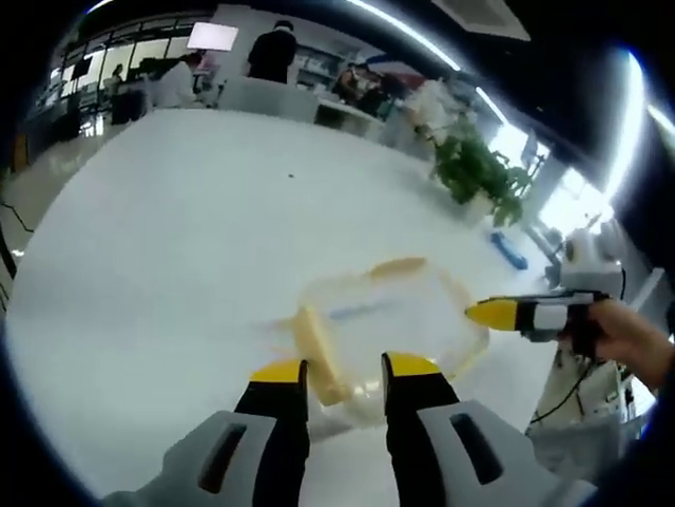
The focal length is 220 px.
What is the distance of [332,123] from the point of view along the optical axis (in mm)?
3015

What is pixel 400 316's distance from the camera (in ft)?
0.849

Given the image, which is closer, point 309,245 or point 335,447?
point 335,447

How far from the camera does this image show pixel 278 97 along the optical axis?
2.428 ft

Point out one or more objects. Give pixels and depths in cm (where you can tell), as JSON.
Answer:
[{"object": "yellow latch", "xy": [316, 354]}, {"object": "white table", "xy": [179, 211], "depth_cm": 23.9}, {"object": "clear plastic food container", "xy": [385, 322]}, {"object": "potted plant", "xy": [476, 169], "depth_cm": 53.7}]

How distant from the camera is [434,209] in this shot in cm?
60.6

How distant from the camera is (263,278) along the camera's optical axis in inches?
8.85

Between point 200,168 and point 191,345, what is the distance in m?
0.326

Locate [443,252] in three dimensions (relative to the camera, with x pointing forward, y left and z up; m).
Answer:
(0.427, -0.203, 0.006)

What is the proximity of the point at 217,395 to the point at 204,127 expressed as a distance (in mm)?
678

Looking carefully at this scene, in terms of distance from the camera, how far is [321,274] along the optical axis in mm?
261

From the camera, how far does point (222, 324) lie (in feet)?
0.559

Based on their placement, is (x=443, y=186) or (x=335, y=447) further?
(x=443, y=186)

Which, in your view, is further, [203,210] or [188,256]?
[203,210]

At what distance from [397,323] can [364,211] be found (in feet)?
0.766

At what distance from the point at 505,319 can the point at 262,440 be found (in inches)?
7.47

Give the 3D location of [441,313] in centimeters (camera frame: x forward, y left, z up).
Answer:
(29.1, -13.8, -8.1)

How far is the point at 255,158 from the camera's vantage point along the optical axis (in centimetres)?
42.0
